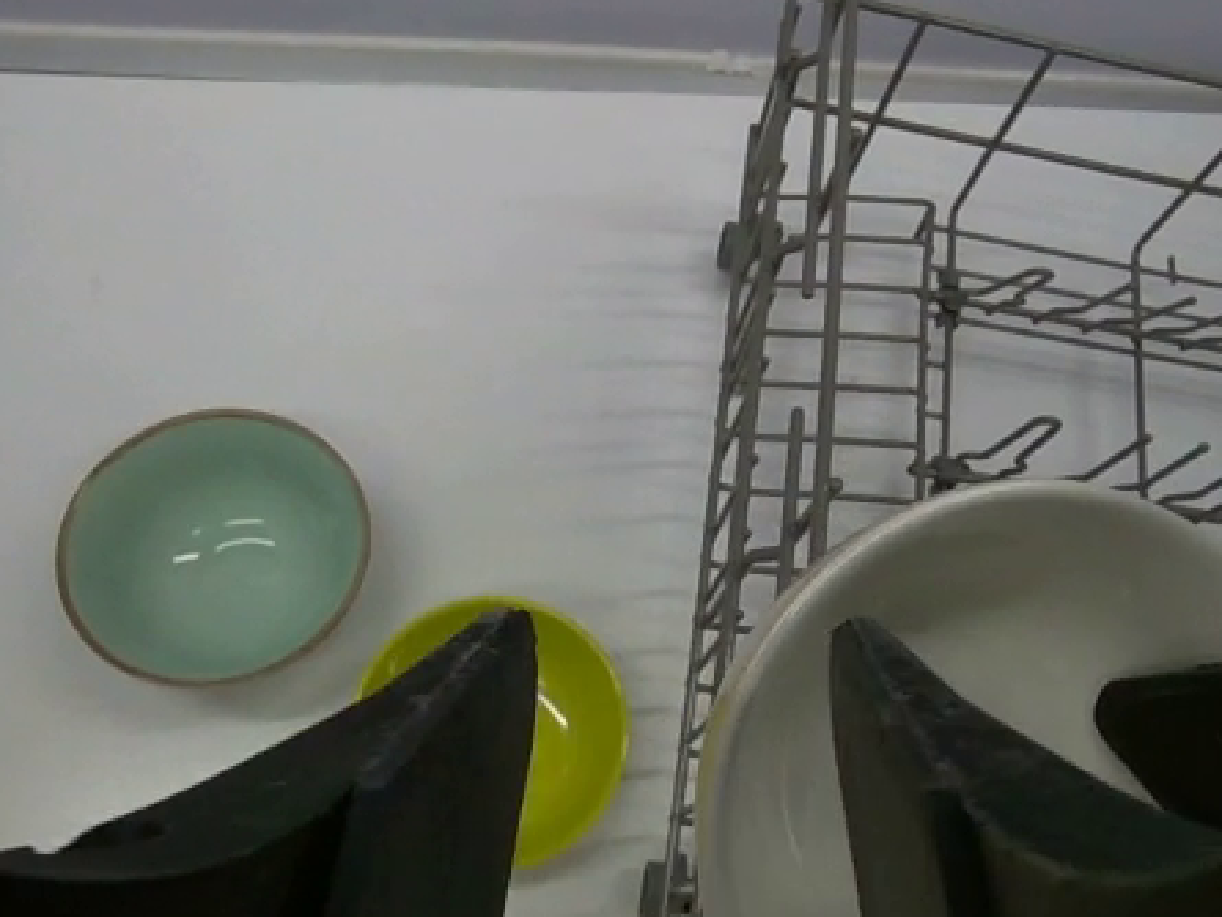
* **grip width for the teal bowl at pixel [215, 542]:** 12.0 centimeters
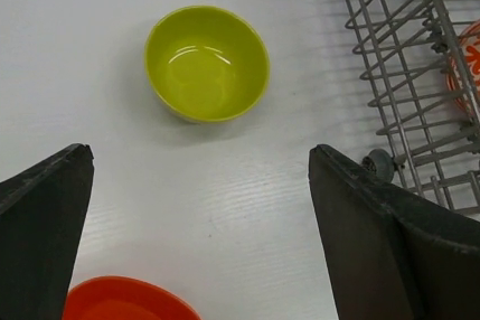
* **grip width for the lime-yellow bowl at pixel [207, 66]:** 11.3 centimeters
